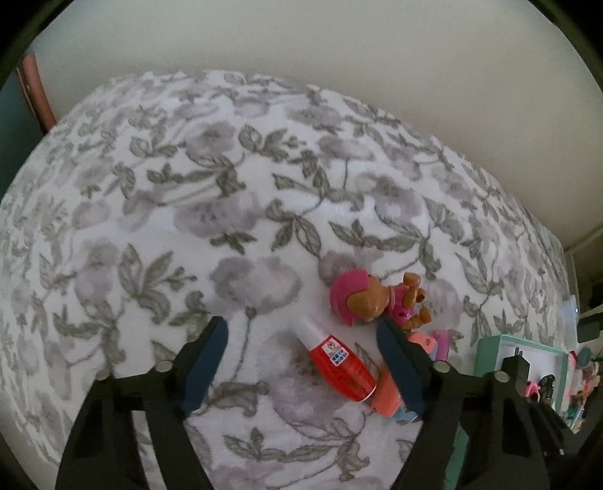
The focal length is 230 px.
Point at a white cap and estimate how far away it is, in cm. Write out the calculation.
Position in the image: (306, 329)
Endpoints: (299, 338), (316, 321)
Apparent size = √((316 - 299)² + (338 - 321)²) = 24 px
Real size ≈ 1.7 cm
Depth = focal length × real size / apparent size = 230 × 1.7 / 24 = 16.3 cm
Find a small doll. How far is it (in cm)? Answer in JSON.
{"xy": [358, 295], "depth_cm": 14.2}
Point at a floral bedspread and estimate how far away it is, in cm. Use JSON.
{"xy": [179, 199], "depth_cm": 19.0}
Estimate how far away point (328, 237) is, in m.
0.195
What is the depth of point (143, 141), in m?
0.215
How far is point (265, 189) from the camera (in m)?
0.205
